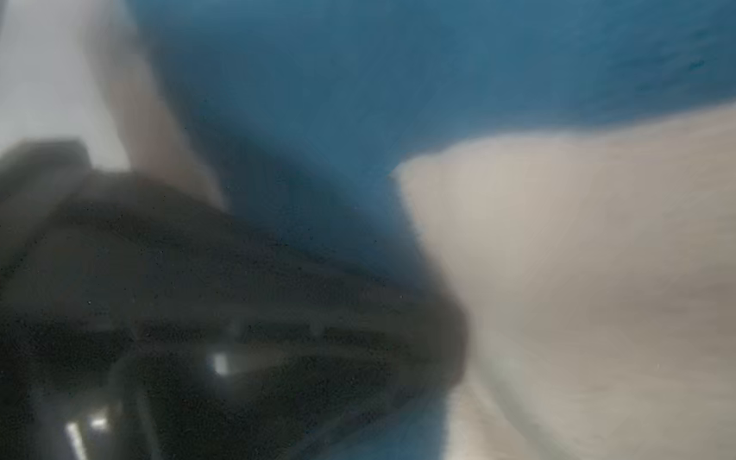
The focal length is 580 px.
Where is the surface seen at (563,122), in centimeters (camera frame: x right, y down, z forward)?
(3.0, -1.5, 8.8)

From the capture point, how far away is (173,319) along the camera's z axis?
0.10m

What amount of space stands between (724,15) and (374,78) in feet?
0.18

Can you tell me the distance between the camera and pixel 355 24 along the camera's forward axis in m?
0.10

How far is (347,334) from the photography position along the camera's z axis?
0.11 meters

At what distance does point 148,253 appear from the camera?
10.2 cm

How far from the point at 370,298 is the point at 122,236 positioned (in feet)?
0.15

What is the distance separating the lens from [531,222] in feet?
0.32

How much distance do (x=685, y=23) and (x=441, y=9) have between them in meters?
0.04

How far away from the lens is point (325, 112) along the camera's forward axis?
11.2cm

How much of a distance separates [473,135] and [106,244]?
66 millimetres

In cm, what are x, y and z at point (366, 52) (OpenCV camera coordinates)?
(0.0, -3.0, 10.3)

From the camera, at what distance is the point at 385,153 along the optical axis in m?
0.11

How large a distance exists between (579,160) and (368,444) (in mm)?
73

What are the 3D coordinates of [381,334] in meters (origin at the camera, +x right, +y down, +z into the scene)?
(0.003, 0.018, 0.109)

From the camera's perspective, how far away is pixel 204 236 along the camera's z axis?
0.354 ft

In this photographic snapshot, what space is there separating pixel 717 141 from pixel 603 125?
15 mm

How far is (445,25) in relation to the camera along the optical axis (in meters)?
0.09

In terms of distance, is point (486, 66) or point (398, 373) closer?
point (486, 66)
